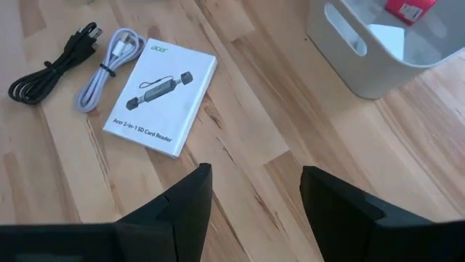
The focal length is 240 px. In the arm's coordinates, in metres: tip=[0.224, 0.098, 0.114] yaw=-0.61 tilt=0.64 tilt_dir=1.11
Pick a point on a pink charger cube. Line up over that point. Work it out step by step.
Pink charger cube: at (412, 14)
Spot straight below the gripper: (260, 185)
Error right in the picture ≈ 0.170 m
Error up in the picture ≈ 0.183 m
Picture right, in the arm's axes = (cos(yaw), sin(yaw)) = (cos(-0.61), sin(-0.61)) = (0.820, -0.573)
Picture up, in the arm's axes = (-sin(yaw), cos(yaw)) = (0.573, 0.820)
Move = error right × picture right + error up × picture up = 0.170 × (0.820, -0.573) + 0.183 × (0.573, 0.820) = (0.244, 0.053) m
New position = tip + move = (0.224, 0.098) + (0.244, 0.053) = (0.468, 0.151) m
Length of the move = √(0.244² + 0.053²) = 0.250 m
Lined up before moving (within 0.02 m)? 0.250 ≥ 0.02, so no
